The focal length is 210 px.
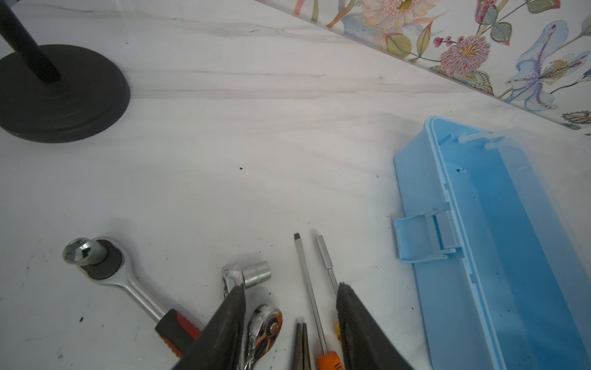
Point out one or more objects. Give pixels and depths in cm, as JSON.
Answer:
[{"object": "red-handled ratchet", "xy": [108, 266], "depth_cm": 16.3}]

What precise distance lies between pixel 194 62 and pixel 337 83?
220mm

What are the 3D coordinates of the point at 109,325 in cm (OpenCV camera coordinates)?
(-14.1, 10.4, 15.9)

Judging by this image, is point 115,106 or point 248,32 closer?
point 115,106

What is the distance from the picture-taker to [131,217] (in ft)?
0.630

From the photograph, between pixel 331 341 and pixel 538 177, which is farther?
pixel 538 177

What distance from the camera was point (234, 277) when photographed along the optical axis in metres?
0.172

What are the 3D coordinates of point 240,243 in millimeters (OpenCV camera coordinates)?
(-52, 59, 207)

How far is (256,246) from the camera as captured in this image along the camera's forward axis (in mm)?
210

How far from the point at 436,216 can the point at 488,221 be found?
0.546ft

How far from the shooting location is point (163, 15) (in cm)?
30.7

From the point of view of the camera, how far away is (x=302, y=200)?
24.4 cm

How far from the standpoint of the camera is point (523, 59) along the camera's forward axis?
0.433 metres

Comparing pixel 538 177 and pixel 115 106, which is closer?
pixel 115 106

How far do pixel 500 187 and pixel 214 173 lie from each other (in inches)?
15.13

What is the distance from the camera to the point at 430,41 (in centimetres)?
43.4

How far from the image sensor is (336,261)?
8.84 inches

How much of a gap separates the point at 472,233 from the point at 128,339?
40.0 centimetres
